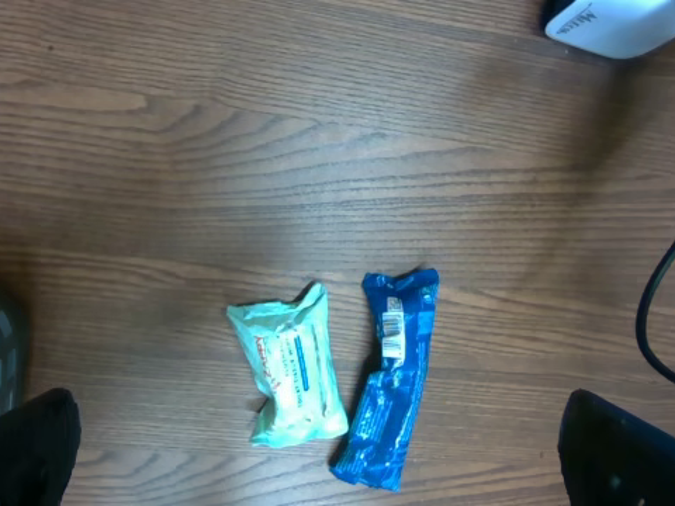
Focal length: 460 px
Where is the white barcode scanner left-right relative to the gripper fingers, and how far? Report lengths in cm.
right: 22.8 cm
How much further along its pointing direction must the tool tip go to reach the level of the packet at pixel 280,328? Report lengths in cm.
21.7 cm
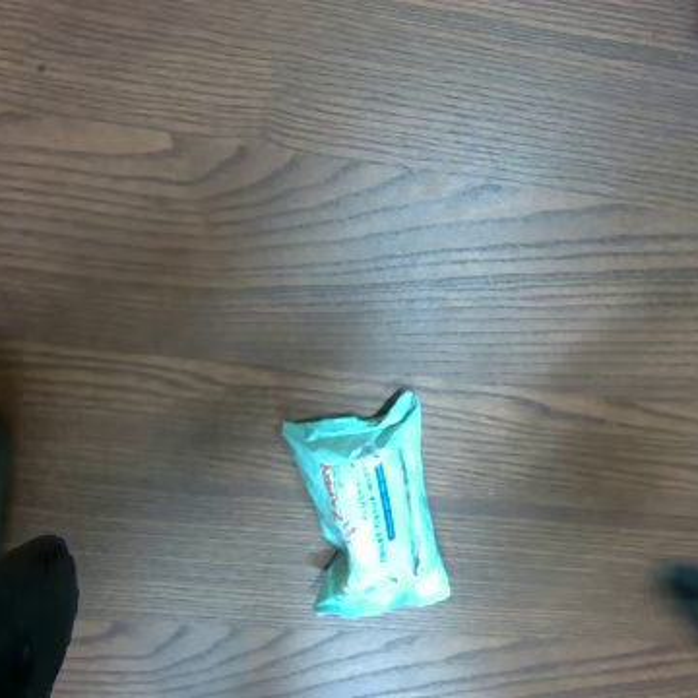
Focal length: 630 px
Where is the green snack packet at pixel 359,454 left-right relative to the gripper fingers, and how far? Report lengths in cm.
left: 2.2 cm
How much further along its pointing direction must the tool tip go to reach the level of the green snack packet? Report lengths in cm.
21.8 cm
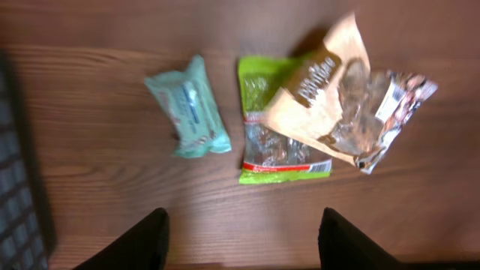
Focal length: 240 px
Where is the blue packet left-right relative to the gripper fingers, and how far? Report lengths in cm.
left: 7.1 cm
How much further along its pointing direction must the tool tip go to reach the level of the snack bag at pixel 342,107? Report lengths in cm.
23.2 cm
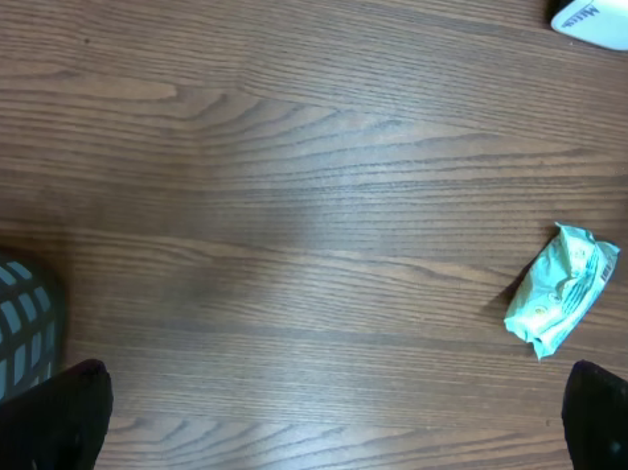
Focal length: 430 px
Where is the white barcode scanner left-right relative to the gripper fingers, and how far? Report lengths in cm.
right: 23.0 cm
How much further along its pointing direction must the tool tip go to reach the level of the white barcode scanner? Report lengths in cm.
31.2 cm
